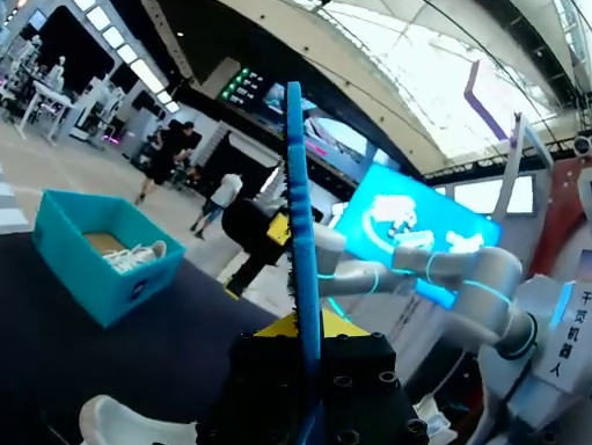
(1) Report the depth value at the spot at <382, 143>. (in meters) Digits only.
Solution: 5.985
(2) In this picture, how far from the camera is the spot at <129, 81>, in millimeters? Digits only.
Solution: 4634
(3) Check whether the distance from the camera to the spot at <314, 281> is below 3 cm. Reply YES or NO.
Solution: NO.
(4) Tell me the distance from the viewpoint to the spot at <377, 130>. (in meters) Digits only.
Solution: 5.893
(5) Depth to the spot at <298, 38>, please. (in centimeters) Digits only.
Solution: 454.8
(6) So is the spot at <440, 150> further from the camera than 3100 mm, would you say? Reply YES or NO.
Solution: YES.
